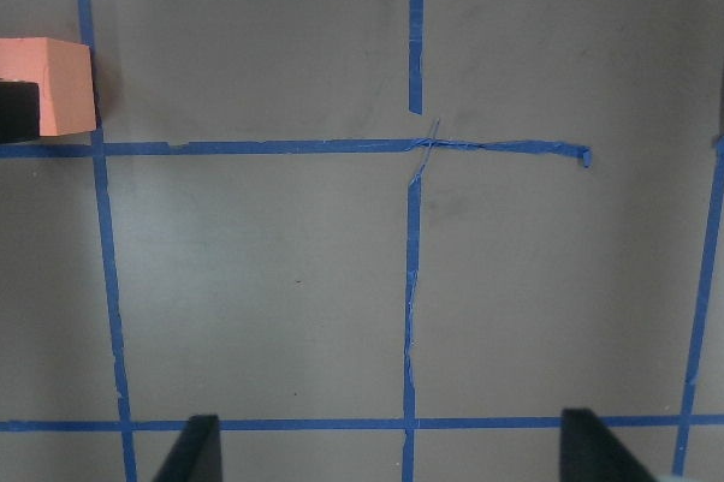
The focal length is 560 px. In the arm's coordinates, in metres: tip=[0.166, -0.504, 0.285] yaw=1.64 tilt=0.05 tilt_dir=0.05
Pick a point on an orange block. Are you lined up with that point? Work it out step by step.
Orange block: pixel (58, 65)
Where the gripper would land: (363, 242)
Offset right in the picture ≈ -0.203 m
Offset up in the picture ≈ 0.134 m
Picture right, in the arm's axes = (cos(yaw), sin(yaw)) = (cos(1.64), sin(1.64)) = (-0.069, 0.998)
Picture up, in the arm's axes = (-sin(yaw), cos(yaw)) = (-0.998, -0.069)
Move = offset right × picture right + offset up × picture up = -0.203 × (-0.069, 0.998) + 0.134 × (-0.998, -0.069) = (-0.120, -0.212) m
Goal = tip + move = (0.166, -0.504) + (-0.120, -0.212) = (0.046, -0.716) m
Length of the move = √((-0.120)² + (-0.212)²) = 0.244 m
Lined up (within 0.02 m)? 0.244 ≥ 0.02, so no
